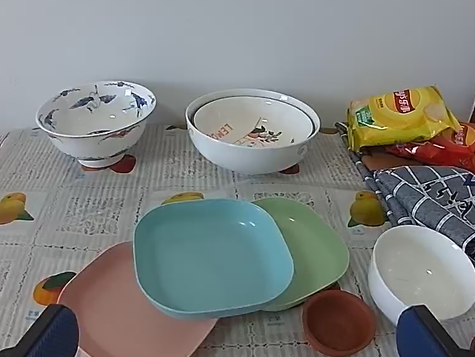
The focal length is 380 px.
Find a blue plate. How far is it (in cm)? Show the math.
Location: (204, 256)
Opposite edges: (134, 267), (288, 249)
Size in pixels = sqrt((288 - 134)**2 + (267 - 249)**2) = 155 px
Real size ~ 14.5 cm
Depth = focal length * real size / size in pixels = 380 * 14.5 / 155 = 35.5 cm
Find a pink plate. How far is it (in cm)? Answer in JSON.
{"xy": [136, 341], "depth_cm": 32.7}
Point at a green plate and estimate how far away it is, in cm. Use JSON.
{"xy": [318, 251], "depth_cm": 42.8}
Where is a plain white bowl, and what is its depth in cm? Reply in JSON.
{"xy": [418, 265], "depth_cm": 38.5}
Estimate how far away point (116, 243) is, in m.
0.424
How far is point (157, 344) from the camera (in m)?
0.325
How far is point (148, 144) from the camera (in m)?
0.597
